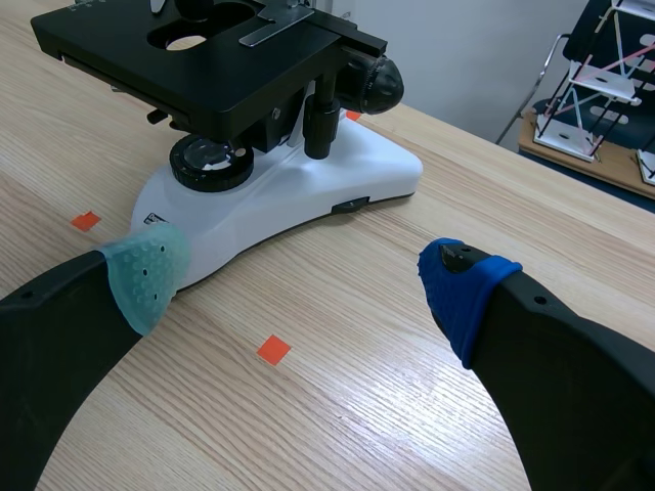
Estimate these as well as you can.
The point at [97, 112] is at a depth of 458 mm.
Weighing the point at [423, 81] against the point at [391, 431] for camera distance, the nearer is the point at [391, 431].
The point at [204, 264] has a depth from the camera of 308 mm.
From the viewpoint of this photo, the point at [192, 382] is 284 mm away.
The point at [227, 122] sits 190 mm from the camera.
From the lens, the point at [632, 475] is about 61 mm away.
